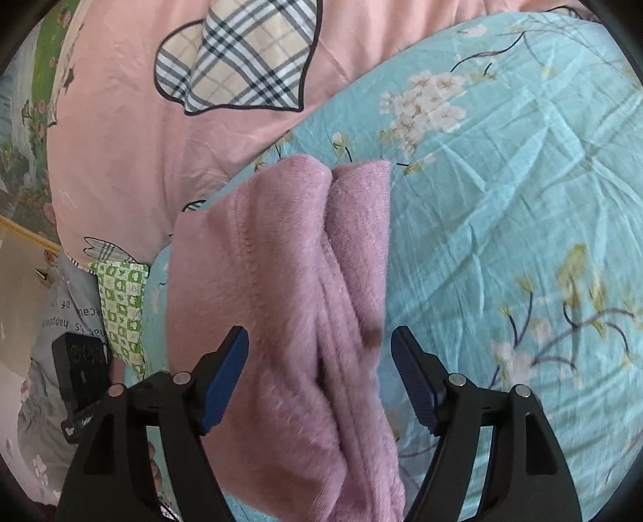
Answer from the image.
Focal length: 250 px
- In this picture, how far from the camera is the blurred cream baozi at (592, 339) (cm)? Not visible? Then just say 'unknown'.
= unknown
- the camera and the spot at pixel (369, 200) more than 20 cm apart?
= no
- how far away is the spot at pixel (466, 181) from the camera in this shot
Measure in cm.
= 10.9
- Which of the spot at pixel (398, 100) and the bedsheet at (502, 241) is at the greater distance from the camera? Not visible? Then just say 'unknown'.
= spot at pixel (398, 100)
